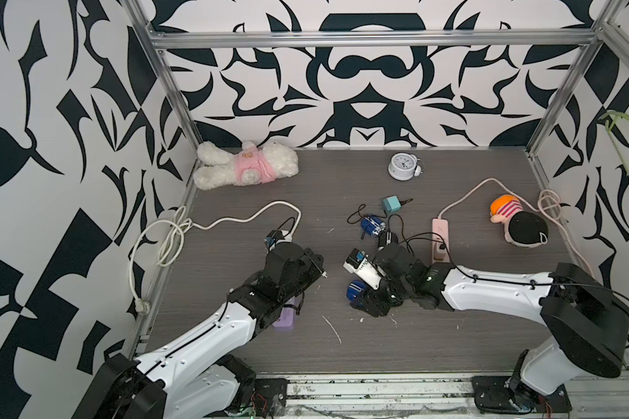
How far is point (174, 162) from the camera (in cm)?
109.7
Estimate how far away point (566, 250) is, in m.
0.99
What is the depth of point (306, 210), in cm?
103.3
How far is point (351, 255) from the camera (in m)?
0.76
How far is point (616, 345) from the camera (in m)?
0.45
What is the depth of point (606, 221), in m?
0.93
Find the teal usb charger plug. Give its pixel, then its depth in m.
(392, 203), 1.043 m
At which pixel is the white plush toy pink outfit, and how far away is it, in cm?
(217, 168), 103.3 cm
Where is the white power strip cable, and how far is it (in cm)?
(141, 306), 88.9 cm
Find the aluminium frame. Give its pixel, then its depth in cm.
(621, 405), 74.4 cm
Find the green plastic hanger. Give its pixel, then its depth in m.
(608, 125), 0.887 m
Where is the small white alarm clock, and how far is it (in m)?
(402, 166), 1.126 m
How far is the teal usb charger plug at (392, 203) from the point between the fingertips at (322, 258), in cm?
29.6
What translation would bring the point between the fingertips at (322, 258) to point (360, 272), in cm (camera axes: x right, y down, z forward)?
9.1, 1.1, -9.2
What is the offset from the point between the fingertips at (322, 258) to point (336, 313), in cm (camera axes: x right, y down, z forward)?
3.3, 13.8, 1.0
